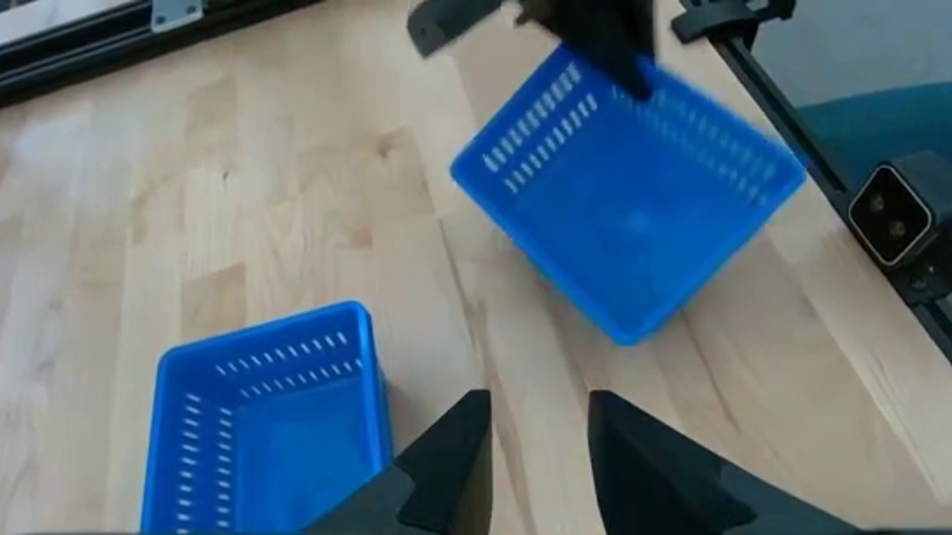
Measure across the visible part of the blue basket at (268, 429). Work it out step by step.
Physical span: about 11.5 cm
Edge pixels: (149, 451), (385, 404)
Span in pixels = sqrt((385 - 149)^2 + (451 - 404)^2) = 241 px
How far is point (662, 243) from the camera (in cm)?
31.7
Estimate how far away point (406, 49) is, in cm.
47.4
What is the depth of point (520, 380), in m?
0.318
